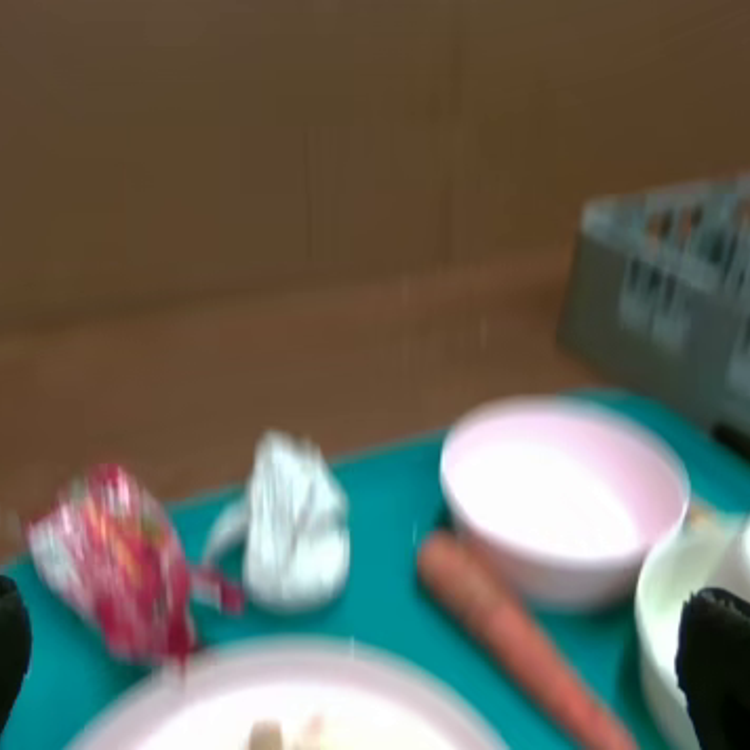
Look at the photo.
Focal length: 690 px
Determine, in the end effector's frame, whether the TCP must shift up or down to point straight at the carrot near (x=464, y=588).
down

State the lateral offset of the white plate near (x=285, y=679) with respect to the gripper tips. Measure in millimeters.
30 millimeters left

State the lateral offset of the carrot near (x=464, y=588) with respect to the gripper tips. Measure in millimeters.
50 millimeters right

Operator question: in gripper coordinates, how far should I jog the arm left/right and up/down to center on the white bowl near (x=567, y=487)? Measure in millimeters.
118 millimeters right, then 153 millimeters down

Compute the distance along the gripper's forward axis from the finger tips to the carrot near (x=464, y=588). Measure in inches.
6.6 inches

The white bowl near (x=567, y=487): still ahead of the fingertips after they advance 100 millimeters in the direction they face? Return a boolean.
true

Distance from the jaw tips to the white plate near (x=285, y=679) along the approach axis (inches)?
5.2 inches

